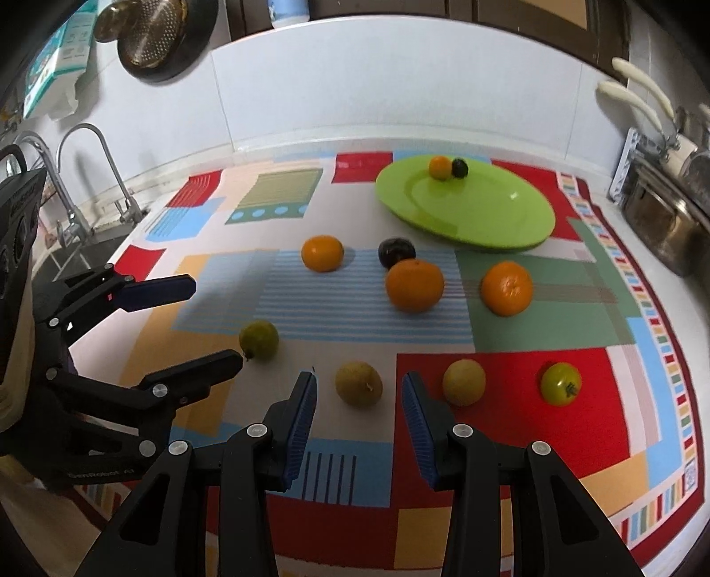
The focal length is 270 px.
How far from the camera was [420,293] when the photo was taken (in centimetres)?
17.9

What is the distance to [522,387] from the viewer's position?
6.11 inches

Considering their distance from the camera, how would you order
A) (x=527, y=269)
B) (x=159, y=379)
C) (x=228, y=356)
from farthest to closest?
(x=527, y=269), (x=228, y=356), (x=159, y=379)

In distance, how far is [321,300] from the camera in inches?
8.46

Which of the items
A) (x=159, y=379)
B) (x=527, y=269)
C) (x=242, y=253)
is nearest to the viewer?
(x=159, y=379)

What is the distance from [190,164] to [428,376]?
53.2 centimetres

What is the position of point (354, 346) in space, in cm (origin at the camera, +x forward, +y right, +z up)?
(18.6, -0.3, -2.8)

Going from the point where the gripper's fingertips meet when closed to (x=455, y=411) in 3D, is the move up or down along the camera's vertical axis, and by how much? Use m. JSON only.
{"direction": "down", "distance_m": 0.028}

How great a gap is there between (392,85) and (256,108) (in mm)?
217

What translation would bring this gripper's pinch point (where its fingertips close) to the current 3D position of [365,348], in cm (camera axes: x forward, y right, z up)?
(5.6, 0.4, 0.7)

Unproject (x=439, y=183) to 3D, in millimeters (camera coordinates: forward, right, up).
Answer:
(324, 106, 160)

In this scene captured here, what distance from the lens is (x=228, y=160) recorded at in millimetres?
395

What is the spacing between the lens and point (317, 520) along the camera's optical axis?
114mm

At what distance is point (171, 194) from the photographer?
420 millimetres

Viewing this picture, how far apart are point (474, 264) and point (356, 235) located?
0.118m

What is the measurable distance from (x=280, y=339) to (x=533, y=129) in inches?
18.77

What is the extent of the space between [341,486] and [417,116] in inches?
17.75

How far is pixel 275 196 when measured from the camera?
0.338m

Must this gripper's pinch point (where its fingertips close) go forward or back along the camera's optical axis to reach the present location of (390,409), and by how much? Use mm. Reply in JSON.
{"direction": "forward", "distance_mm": 27}

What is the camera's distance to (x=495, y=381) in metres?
0.160

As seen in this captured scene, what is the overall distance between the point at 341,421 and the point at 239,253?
202 mm

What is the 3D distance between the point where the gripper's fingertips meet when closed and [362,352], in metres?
0.054

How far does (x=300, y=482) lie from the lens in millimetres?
130

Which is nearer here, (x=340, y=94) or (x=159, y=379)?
(x=159, y=379)

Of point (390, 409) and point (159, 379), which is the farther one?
point (390, 409)

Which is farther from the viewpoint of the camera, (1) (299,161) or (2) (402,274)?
(1) (299,161)

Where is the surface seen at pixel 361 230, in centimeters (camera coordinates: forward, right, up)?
(27.1, 0.3, 7.6)
